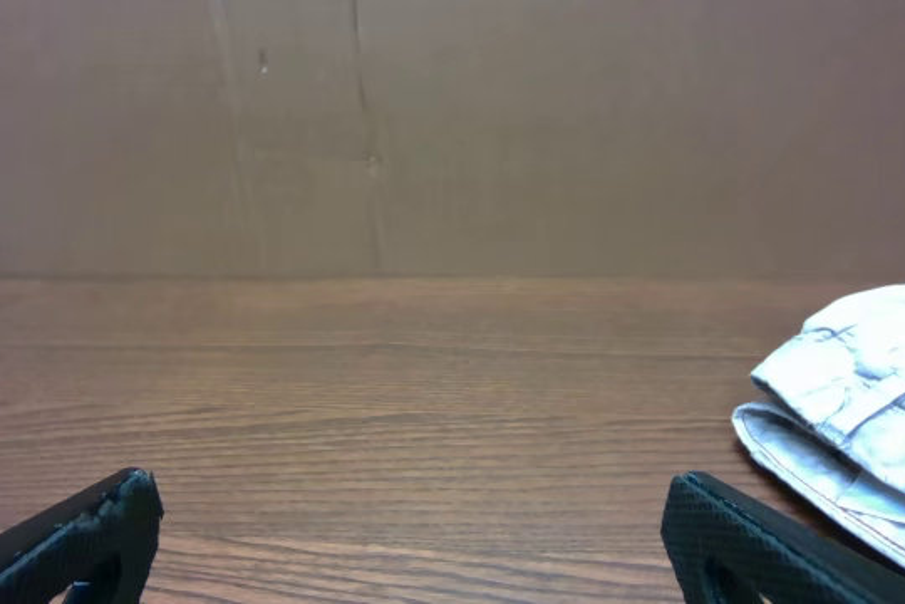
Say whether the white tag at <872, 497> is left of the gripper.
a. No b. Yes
a. No
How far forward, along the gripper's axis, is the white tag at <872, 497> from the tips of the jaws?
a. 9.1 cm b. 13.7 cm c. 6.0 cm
b. 13.7 cm
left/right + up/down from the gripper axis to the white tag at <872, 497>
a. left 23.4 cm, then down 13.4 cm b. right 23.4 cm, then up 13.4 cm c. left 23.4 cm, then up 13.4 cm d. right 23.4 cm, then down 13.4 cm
d. right 23.4 cm, then down 13.4 cm
